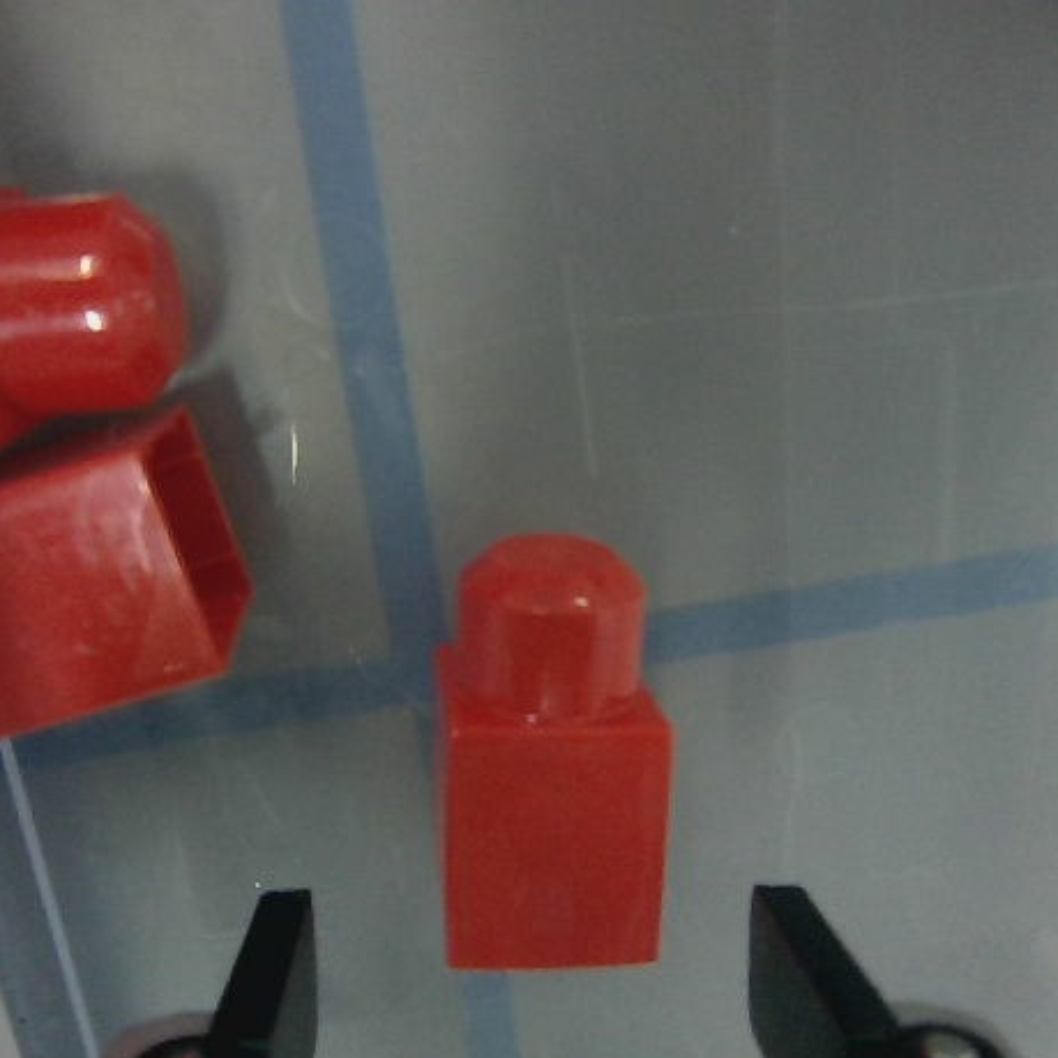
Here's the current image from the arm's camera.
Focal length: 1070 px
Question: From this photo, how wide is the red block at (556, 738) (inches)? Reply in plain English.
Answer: roughly 1.2 inches

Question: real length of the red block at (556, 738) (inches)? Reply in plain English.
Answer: Around 2.4 inches, longest side.

